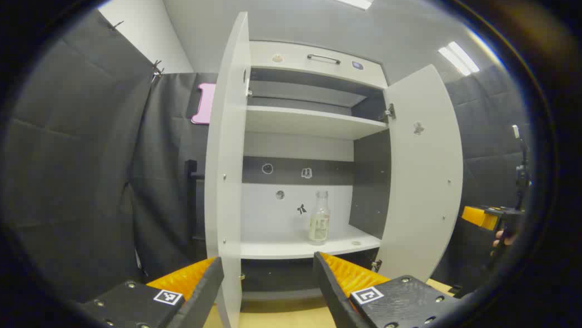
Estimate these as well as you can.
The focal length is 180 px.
The distance from the camera to pixel (331, 172) exceeds that to pixel (278, 241) by 22.9 cm.
Looking through the camera, pixel (320, 189) is about 74.9 cm away.
The distance from the camera to pixel (196, 65) exceeds that to pixel (252, 74) by 171.6 cm.
Along the camera's viewing axis, pixel (295, 44) is 51.1 cm out.
Pixel (167, 240) has a depth from the camera of 71.3 cm.
